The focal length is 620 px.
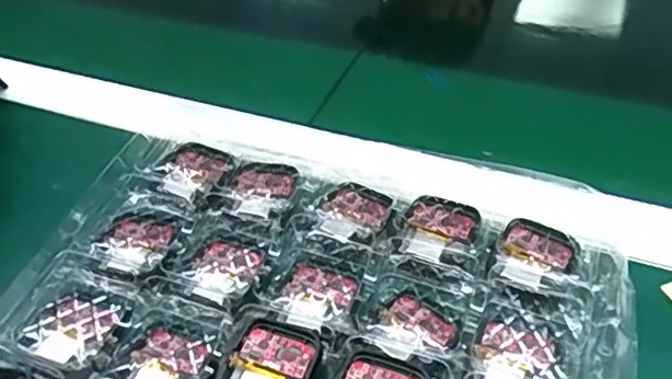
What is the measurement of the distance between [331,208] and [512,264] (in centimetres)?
9.7

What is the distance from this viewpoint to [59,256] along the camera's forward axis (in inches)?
12.04

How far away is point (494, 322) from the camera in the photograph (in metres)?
0.273

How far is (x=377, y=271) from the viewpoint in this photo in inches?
11.72

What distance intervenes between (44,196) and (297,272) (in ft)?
0.589

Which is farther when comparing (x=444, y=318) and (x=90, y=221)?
(x=90, y=221)

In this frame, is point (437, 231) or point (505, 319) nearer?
point (505, 319)

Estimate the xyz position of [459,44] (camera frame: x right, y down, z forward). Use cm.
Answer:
(23.4, -27.6, 118.1)

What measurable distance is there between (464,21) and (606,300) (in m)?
0.990

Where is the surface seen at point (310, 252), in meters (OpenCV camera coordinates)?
(-0.013, 0.031, 0.309)

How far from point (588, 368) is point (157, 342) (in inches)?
7.28

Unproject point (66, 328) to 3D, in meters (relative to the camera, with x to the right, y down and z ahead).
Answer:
(-0.124, 0.064, 0.286)

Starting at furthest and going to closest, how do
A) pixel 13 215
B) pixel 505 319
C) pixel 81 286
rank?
pixel 13 215 > pixel 81 286 > pixel 505 319

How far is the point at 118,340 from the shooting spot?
0.924 feet

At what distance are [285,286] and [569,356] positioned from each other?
0.424ft

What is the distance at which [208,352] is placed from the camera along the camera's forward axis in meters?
0.275

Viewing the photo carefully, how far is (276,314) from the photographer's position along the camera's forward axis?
0.284 meters

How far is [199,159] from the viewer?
0.360 metres

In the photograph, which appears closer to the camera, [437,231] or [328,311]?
[328,311]

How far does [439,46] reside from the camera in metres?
1.178

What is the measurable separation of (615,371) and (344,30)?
104.5 centimetres

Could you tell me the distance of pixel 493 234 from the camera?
31.0 centimetres

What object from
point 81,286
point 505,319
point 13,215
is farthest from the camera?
point 13,215
